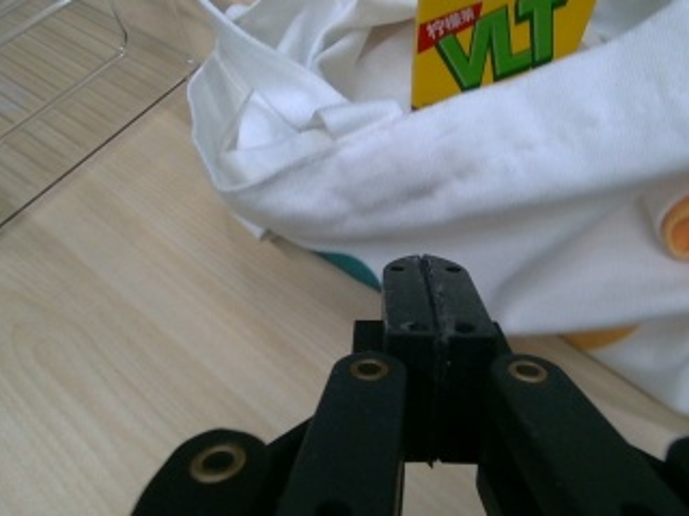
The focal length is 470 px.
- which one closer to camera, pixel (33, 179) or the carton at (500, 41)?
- The carton at (500, 41)
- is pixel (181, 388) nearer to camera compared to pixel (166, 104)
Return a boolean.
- True
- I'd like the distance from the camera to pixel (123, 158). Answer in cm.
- About 24.8 centimeters
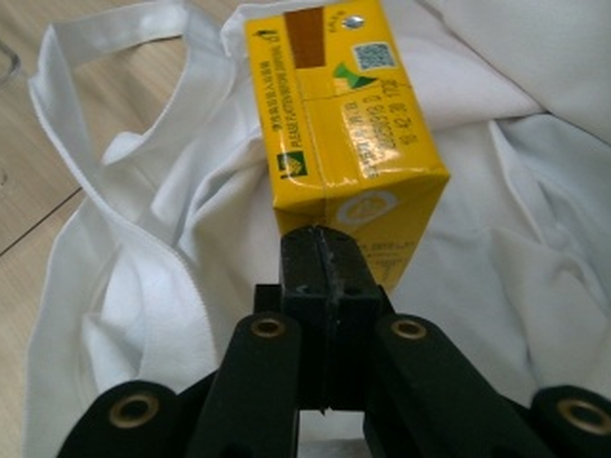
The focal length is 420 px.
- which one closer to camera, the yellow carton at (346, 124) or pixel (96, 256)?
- The yellow carton at (346, 124)
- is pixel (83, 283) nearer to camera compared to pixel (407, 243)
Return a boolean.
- False
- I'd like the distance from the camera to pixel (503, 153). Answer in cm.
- About 19.3 centimeters
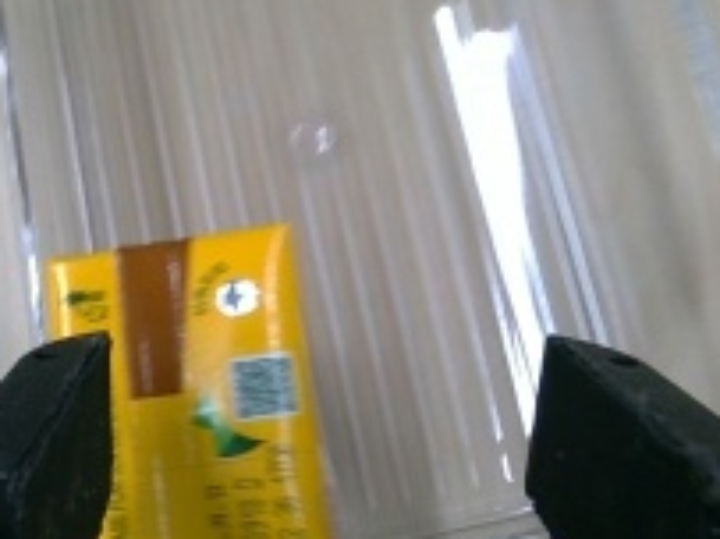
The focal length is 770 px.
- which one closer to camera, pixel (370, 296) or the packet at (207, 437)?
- The packet at (207, 437)
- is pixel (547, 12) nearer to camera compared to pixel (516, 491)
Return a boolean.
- False
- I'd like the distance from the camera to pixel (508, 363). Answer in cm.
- About 23.9 centimeters
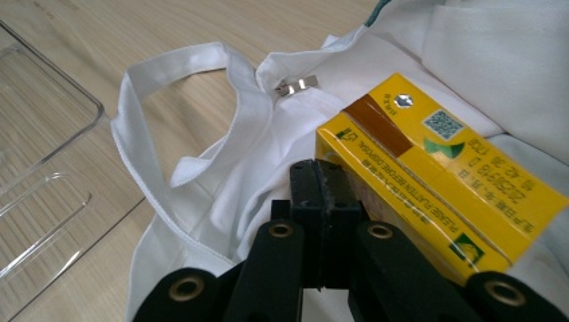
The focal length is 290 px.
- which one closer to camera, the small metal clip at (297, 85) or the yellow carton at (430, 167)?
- The yellow carton
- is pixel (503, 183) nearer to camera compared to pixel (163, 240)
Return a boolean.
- True
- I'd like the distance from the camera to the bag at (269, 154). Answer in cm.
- About 18.7 centimeters
